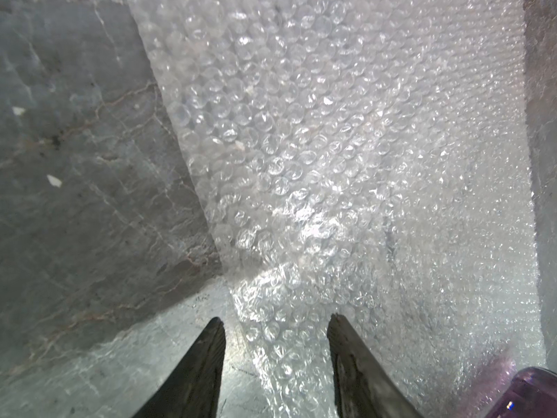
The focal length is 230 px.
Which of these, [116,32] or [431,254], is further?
[431,254]

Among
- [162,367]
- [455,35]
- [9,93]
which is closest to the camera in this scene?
[9,93]

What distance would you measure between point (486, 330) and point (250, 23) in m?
0.293

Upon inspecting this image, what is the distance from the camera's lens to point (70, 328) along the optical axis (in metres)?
0.089

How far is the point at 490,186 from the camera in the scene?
19.8 cm

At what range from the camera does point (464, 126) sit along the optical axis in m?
0.177

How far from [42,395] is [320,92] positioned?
16.8 centimetres

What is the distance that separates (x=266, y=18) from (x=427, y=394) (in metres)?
0.262

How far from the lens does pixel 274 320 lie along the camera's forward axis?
0.125 metres

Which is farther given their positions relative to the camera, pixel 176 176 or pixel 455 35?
pixel 455 35

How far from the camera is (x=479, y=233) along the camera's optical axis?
0.198 meters

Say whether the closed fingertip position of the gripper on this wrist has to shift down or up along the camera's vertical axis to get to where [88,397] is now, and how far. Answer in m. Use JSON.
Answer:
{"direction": "down", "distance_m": 0.022}

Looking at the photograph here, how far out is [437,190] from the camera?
0.557 ft

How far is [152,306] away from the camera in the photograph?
0.100m

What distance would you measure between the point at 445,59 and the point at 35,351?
0.863 ft

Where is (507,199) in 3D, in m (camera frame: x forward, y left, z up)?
(0.212, -0.207, 0.009)

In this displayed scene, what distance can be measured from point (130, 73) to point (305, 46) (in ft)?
0.267

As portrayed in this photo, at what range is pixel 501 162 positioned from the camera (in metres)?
0.203

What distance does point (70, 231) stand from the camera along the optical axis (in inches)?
3.39

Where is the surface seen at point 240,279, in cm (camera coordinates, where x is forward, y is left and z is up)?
(11.5, 1.9, -3.2)

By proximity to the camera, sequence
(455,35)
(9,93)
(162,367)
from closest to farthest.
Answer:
(9,93) → (162,367) → (455,35)

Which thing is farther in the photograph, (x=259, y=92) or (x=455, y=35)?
(x=455, y=35)

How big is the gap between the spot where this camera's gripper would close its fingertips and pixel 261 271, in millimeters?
30

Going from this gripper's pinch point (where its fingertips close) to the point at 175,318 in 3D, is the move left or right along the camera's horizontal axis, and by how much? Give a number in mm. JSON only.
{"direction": "left", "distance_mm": 45}

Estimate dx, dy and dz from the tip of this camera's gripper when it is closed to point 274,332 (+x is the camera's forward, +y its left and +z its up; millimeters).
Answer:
(29, 2, -14)

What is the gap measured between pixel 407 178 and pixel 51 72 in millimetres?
184

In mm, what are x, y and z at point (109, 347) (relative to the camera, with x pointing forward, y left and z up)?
(95, 68, -52)
